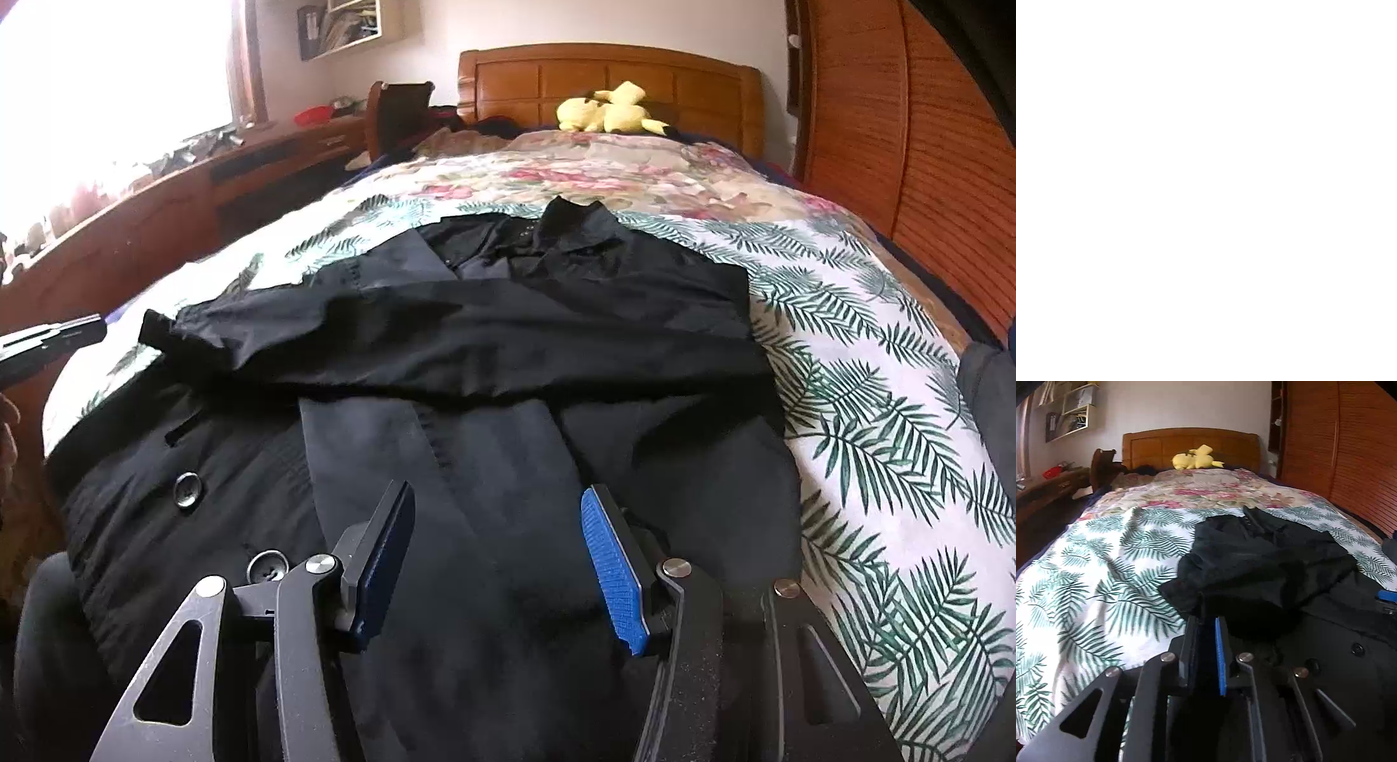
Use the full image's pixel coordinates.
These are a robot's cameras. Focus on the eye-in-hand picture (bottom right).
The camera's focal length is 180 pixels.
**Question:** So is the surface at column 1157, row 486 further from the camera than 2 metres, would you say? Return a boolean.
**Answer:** false

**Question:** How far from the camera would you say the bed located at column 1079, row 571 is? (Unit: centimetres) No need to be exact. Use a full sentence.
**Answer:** The bed located at column 1079, row 571 appears at a camera distance of 32 centimetres.

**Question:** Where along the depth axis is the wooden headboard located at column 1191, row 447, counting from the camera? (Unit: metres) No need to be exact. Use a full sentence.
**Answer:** The camera sees the wooden headboard located at column 1191, row 447 at a depth of 1.53 metres.

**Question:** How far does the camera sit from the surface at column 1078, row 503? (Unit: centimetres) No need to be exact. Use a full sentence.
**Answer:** The z-distance from the camera to the surface at column 1078, row 503 is 104 centimetres.

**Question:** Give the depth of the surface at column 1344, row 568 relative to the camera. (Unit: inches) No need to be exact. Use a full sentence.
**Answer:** The camera sees the surface at column 1344, row 568 at a depth of 13 inches.

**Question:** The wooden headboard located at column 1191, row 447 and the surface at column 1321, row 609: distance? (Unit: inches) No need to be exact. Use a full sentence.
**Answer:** Between the wooden headboard located at column 1191, row 447 and the surface at column 1321, row 609, the distance is 74 inches.

